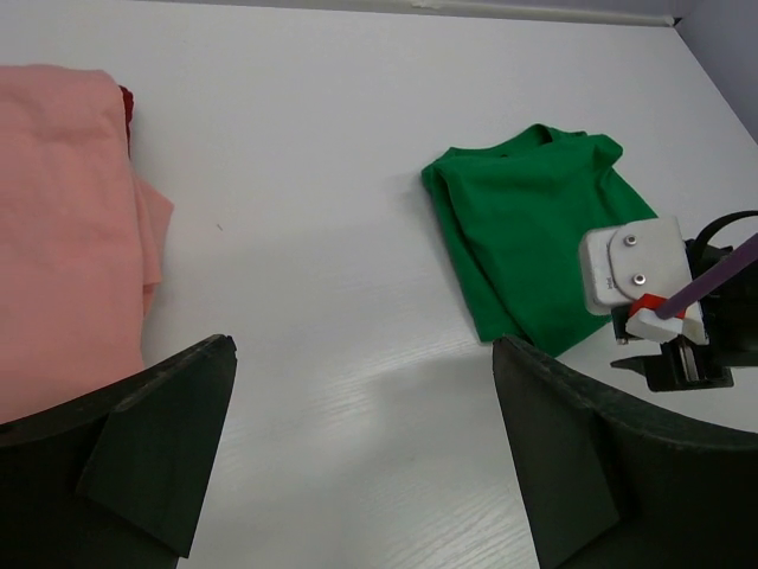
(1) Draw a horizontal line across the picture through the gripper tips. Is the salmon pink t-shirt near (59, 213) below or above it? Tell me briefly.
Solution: In the picture, the salmon pink t-shirt near (59, 213) is above the gripper tips.
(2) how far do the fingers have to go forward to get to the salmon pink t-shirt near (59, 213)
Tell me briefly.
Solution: About 11.6 centimeters along the axis.
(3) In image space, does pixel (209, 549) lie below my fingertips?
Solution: Yes.
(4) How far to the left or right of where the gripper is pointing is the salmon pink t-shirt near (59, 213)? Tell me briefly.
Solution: 17.6 centimeters to the left, approximately.
